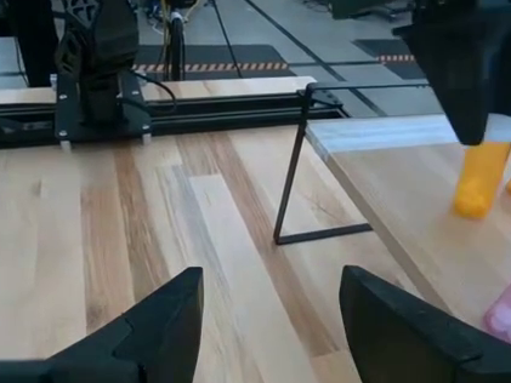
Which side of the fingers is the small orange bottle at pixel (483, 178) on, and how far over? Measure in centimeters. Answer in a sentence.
To be in line with the small orange bottle at pixel (483, 178), the fingertips should slide 14.0 centimeters to the right.
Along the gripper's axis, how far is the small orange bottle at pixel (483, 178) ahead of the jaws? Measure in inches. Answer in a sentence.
Ignoring sideways offset, the small orange bottle at pixel (483, 178) is ahead of the fingertips along the gripper's pointing direction by 5.4 inches.
